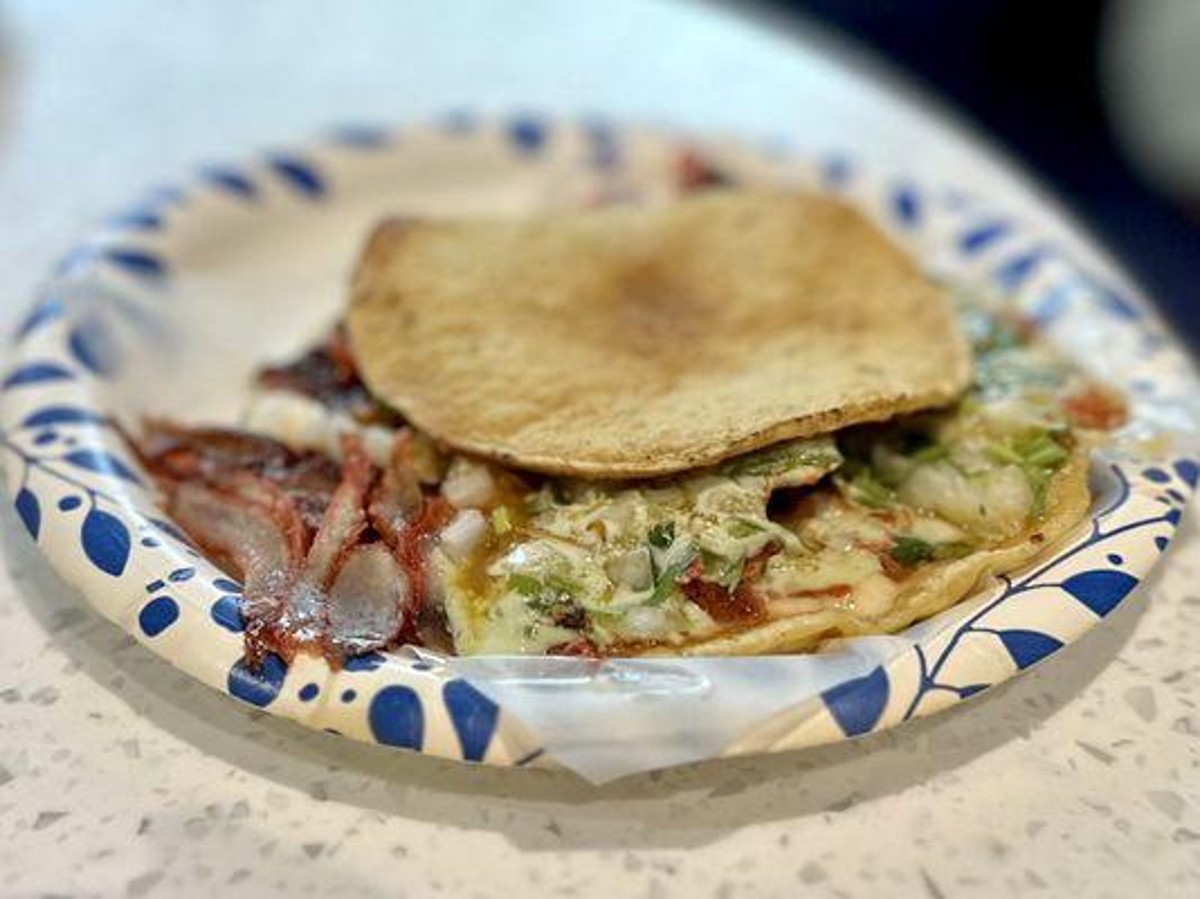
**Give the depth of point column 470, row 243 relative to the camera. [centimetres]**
38.4 centimetres

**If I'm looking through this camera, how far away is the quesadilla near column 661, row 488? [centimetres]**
32.2 centimetres

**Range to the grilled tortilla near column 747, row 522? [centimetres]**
31.4 centimetres

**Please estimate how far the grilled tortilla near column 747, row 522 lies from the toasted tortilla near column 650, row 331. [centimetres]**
5.8 centimetres

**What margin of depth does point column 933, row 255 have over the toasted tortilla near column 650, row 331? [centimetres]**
5.9 centimetres

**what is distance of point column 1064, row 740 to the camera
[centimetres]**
30.4 centimetres

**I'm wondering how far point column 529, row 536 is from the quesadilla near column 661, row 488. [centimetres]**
2.3 centimetres

